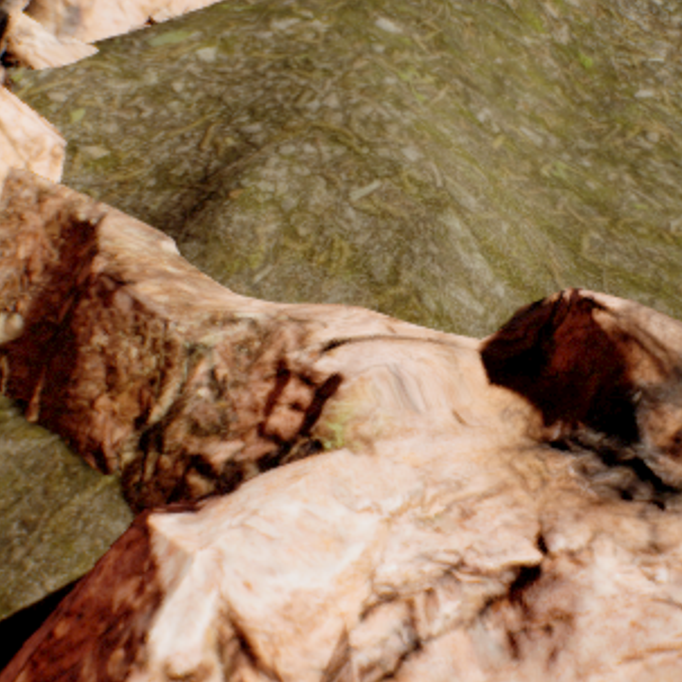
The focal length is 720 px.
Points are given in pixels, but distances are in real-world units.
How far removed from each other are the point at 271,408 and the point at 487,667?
631cm

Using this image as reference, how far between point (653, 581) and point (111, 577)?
728 centimetres

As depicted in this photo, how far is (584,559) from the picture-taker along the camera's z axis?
10513 mm

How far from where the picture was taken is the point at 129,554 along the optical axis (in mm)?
10607

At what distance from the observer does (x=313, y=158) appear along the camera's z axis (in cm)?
2072

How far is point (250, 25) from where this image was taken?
27.3 m

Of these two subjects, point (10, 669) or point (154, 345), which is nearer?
point (10, 669)

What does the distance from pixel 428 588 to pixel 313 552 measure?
63.9 inches

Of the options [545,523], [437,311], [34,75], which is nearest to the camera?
[545,523]

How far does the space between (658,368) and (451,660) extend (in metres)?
7.24

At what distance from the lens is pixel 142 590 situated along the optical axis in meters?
9.79

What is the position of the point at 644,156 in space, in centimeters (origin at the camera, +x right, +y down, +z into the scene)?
(1170, -711, 2562)

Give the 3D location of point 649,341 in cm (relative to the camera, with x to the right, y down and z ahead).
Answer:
(630, 1, 1392)

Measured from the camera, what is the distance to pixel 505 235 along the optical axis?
20.1 metres

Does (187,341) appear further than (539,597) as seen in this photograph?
Yes

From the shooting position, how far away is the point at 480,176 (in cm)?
2144

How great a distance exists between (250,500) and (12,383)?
8.33 metres

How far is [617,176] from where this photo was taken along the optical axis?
80.1ft

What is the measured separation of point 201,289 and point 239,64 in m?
11.8

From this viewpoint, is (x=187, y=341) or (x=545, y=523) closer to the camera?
(x=545, y=523)

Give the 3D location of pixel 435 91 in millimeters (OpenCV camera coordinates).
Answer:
(3397, -8953, 24710)

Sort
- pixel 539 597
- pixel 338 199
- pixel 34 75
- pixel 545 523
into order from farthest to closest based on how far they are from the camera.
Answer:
pixel 34 75 → pixel 338 199 → pixel 545 523 → pixel 539 597

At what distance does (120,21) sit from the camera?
95.3 ft
